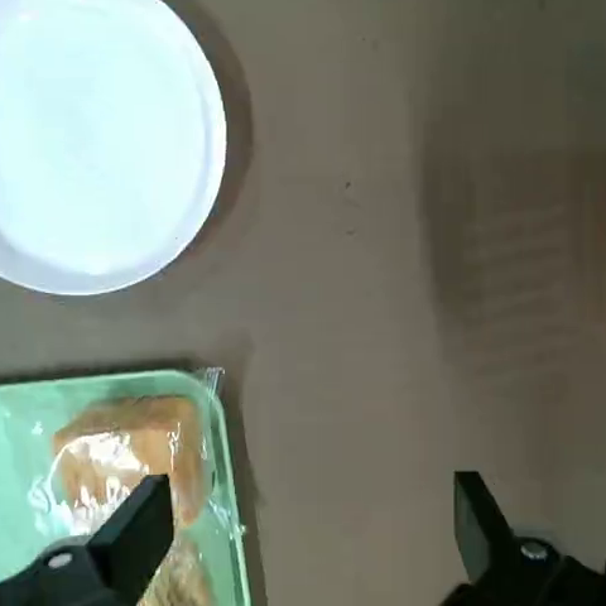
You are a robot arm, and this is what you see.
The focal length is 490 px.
Gripper-to-white plate at (82, 125) alignment offset, please.
left by 14.8 cm; up by 14.6 cm
How much distance separates the camera from the white plate at (82, 125)?
29.0 cm
